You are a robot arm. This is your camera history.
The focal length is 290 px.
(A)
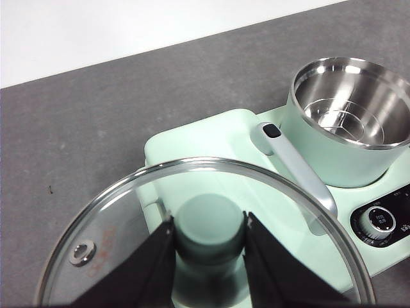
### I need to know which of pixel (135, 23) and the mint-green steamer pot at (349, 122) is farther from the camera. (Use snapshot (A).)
Pixel (135, 23) is further away.

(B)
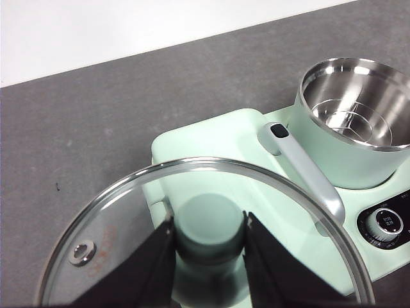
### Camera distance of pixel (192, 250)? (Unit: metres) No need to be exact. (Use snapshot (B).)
I'd estimate 0.10 m.

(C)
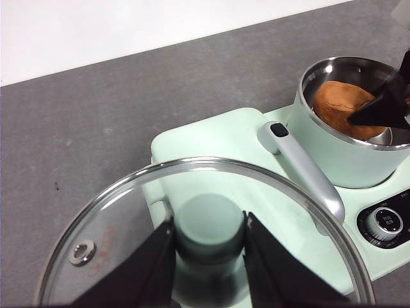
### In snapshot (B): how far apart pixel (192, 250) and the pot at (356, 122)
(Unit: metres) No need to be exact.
~0.39 m

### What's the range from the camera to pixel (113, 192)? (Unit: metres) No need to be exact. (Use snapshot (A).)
Estimated at 0.17 m.

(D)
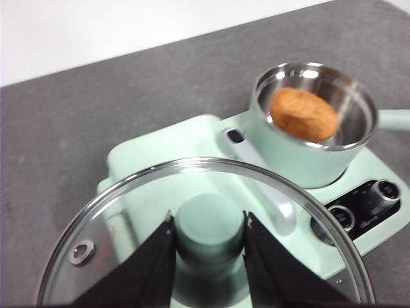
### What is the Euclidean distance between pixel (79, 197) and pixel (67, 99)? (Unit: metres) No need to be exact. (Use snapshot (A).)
About 0.23 m apart.

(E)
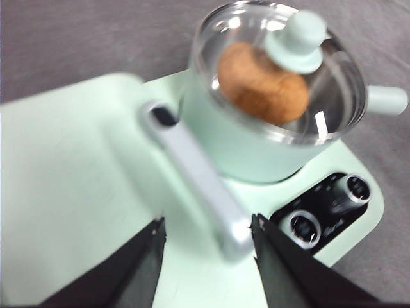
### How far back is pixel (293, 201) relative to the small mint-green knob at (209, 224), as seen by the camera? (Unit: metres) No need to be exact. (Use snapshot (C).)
Roughly 0.08 m farther from the camera.

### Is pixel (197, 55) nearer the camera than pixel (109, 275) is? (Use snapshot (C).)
no

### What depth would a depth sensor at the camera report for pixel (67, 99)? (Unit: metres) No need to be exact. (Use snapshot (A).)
0.55 m from the camera.

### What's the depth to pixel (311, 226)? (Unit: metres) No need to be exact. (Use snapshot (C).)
0.27 m.

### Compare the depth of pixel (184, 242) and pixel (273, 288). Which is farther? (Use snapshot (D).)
Pixel (184, 242) is farther.

